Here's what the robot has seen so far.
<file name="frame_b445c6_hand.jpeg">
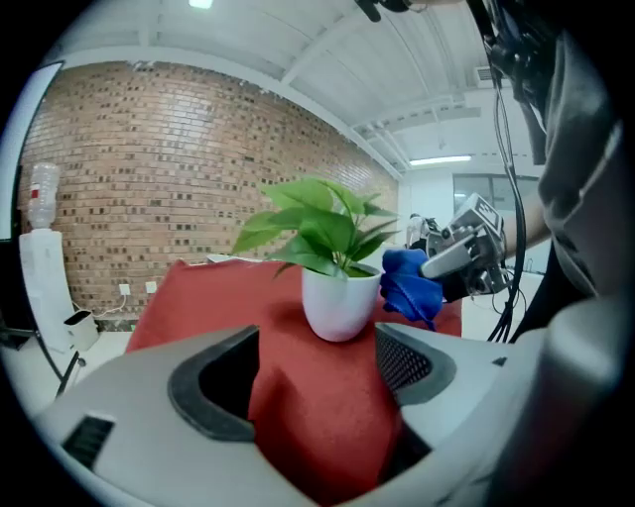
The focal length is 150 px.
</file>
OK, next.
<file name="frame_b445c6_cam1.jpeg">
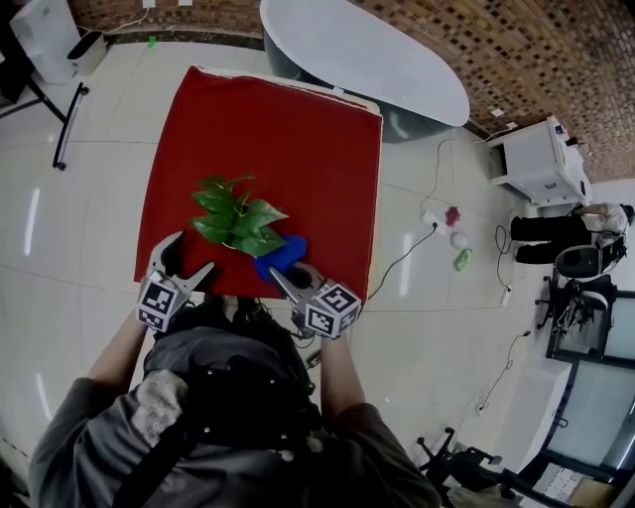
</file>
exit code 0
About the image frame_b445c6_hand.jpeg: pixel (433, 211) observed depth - 3.46 m
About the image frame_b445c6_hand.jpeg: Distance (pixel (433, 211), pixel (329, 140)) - 3.32 m
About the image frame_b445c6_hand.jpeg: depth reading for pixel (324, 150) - 2.07 m
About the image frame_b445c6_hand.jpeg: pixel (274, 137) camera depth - 1.52 m
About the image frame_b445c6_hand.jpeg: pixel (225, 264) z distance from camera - 0.46 m
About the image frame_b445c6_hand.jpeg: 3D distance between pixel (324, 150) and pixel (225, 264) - 2.30 m
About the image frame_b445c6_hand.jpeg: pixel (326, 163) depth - 2.13 m
